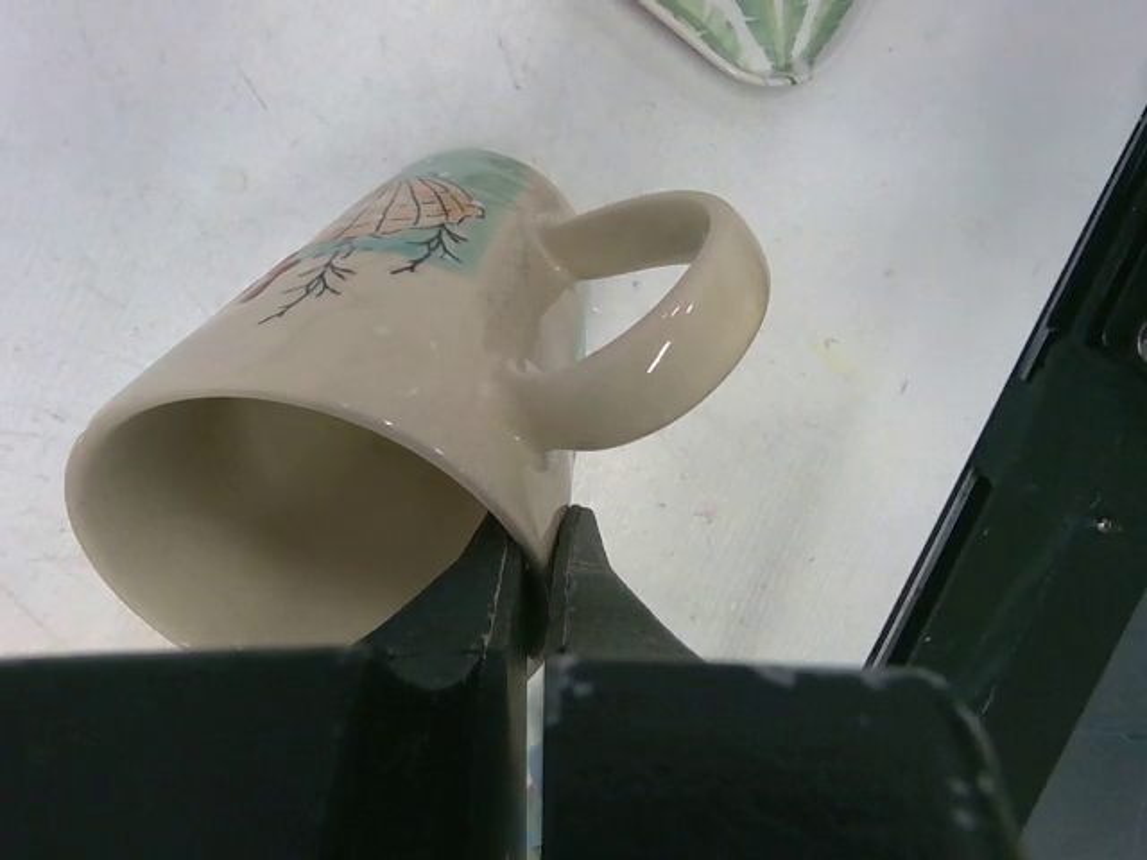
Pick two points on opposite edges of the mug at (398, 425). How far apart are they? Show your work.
Actual size ≈ 13.3 cm
Opposite edges: (151, 624), (690, 193)
Size in the image = √((690 - 151)² + (624 - 193)²) = 690 px
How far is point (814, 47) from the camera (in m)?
0.311
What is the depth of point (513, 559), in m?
0.109
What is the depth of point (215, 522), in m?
0.150
